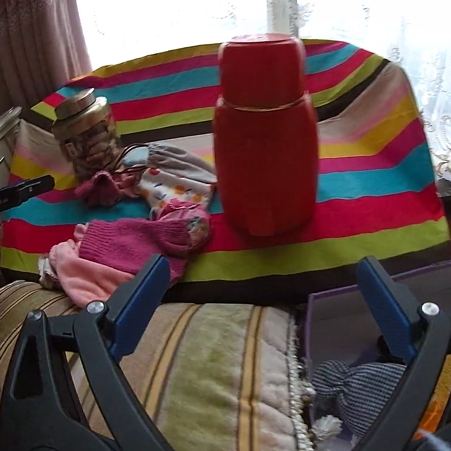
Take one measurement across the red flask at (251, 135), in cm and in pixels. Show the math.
True span ≈ 11.2 cm
Opposite edges: (214, 137), (317, 132)
Span in the image = √((317 − 214)² + (137 − 132)²) = 103 px
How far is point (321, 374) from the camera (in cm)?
22.1
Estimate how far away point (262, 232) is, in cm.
30.3
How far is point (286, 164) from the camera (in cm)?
25.8
